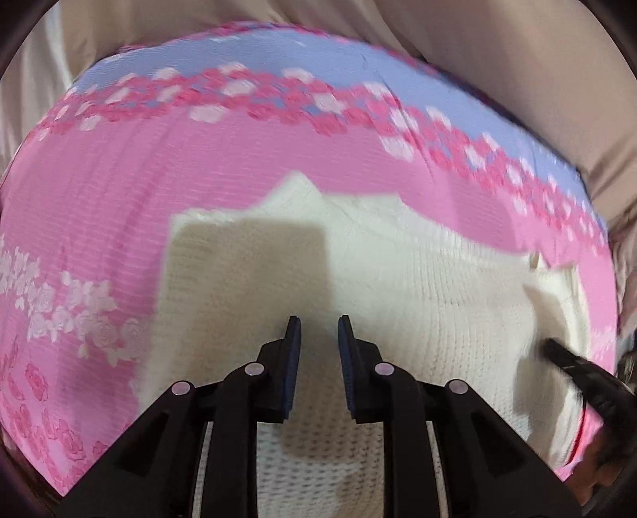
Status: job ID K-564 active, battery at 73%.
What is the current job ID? It's K-564.
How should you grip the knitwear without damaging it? Pinch a fold of the fabric gently and lift slowly so the knit doesn't snag or stretch.
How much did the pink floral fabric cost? I can't tell from the photo.
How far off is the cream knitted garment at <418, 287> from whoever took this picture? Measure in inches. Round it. 6 inches
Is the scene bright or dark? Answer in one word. Bright
